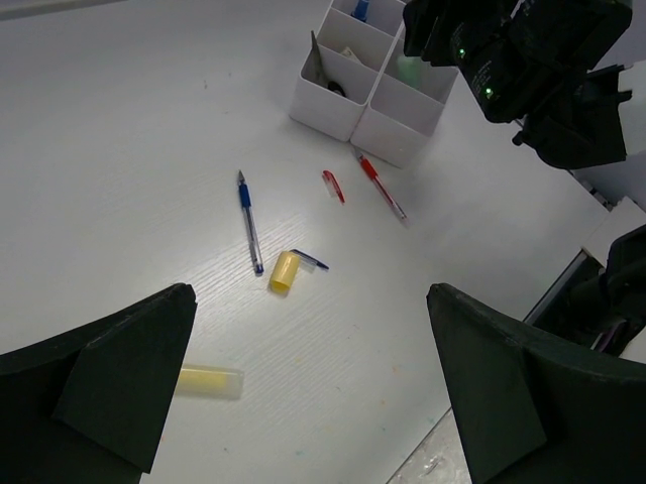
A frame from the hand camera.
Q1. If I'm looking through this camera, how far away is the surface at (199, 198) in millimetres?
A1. 450

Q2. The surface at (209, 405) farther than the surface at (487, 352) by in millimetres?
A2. 258

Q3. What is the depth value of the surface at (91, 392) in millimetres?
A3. 85

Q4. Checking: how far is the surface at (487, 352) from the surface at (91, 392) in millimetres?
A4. 93

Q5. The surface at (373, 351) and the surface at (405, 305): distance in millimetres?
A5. 72

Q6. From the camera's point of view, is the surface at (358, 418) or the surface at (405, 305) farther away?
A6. surface at (405, 305)

